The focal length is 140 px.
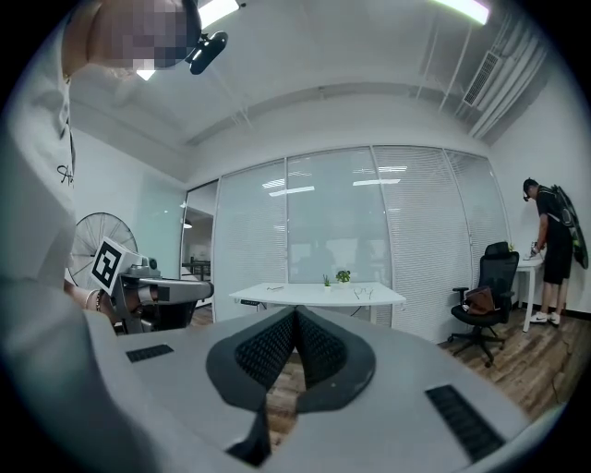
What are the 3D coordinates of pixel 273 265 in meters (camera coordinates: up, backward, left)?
(-0.309, -1.524, 0.252)

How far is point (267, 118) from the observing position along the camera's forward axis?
1895 mm

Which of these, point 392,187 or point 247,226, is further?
point 247,226

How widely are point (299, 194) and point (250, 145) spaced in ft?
4.082

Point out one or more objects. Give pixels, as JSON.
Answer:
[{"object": "glasses", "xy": [363, 290]}]

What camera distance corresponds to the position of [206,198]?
81.15 inches

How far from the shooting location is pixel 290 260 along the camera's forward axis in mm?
1491

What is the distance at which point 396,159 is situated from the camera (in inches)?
51.87

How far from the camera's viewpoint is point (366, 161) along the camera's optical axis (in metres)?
1.415

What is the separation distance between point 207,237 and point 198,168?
1.457 m

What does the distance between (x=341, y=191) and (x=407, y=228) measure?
31.73 inches

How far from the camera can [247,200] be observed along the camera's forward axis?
5.756 feet

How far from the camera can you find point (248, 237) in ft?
5.458

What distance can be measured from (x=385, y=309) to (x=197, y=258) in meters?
2.660

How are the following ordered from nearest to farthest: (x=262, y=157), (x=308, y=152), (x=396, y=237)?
(x=396, y=237), (x=308, y=152), (x=262, y=157)

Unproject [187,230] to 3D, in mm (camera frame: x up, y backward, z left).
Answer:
(132, -2107, 1920)

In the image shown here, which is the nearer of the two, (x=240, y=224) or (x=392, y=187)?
(x=392, y=187)

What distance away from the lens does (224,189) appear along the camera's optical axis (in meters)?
1.900
